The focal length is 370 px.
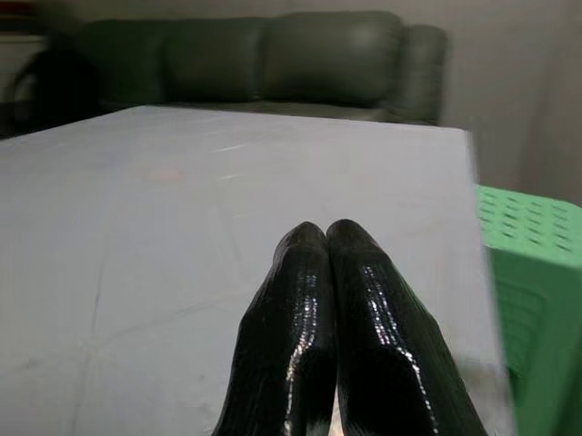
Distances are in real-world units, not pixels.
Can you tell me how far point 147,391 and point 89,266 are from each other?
0.148m

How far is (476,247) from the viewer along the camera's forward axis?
1.078 feet

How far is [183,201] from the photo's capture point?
16.44 inches

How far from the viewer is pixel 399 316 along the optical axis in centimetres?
6.2

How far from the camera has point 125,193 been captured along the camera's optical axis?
437 mm

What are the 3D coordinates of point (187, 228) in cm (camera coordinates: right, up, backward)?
(-10.2, -1.5, -36.2)

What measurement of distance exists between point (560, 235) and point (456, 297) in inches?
19.43

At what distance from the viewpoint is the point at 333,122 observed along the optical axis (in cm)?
85.6

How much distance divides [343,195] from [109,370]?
0.292 m

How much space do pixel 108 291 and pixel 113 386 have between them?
0.092 meters

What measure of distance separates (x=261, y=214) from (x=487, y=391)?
25.0 cm

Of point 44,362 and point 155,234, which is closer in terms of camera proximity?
point 44,362

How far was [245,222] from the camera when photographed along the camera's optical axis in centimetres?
37.0

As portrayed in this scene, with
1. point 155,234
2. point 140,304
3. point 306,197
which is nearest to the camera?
point 140,304

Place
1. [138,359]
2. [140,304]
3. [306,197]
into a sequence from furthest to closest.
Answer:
[306,197] > [140,304] > [138,359]

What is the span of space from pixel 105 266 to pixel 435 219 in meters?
0.312

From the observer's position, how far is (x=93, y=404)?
0.194 metres

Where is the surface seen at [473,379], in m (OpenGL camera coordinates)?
(0.102, -0.094, -0.208)

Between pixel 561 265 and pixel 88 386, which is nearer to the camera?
pixel 88 386

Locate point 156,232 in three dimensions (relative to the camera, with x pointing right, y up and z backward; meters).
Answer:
(-0.130, -0.018, -0.357)

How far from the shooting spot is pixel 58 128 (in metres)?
0.870

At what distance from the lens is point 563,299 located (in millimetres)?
551

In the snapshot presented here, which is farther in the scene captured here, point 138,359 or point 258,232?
point 258,232
